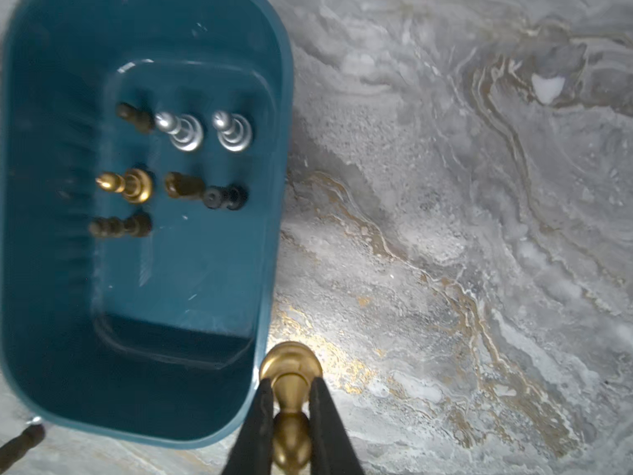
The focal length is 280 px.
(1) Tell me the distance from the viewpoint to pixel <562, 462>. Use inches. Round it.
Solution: 9 in
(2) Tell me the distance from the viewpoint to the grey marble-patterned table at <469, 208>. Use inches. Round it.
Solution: 8 in
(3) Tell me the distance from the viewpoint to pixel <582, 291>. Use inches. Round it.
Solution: 8 in
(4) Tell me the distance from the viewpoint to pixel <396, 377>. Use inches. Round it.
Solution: 9 in
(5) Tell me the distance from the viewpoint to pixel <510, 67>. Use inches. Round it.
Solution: 8 in
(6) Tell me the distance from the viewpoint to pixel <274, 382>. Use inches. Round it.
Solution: 3 in
